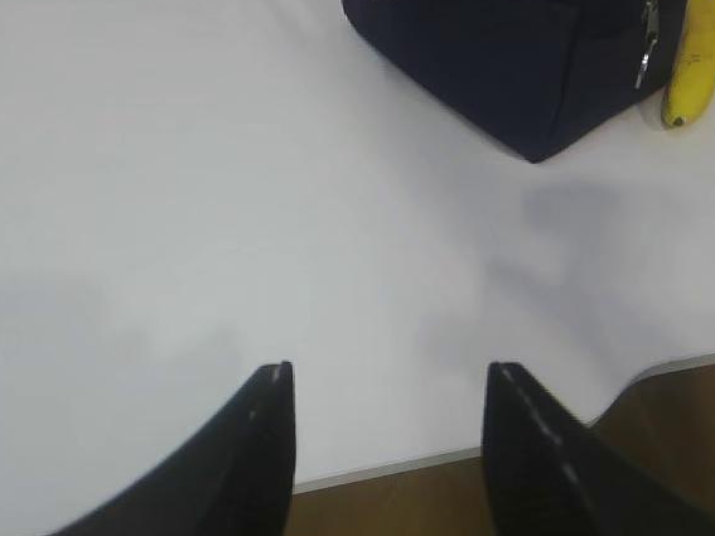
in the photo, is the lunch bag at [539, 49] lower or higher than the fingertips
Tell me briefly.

The lunch bag at [539, 49] is higher in the photo.

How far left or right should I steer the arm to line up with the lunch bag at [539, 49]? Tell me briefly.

Close to 7.4 centimeters right.

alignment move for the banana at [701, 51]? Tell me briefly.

18.6 centimeters right and 5.0 centimeters up.

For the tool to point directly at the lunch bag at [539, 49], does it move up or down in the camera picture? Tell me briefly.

Camera frame says up.

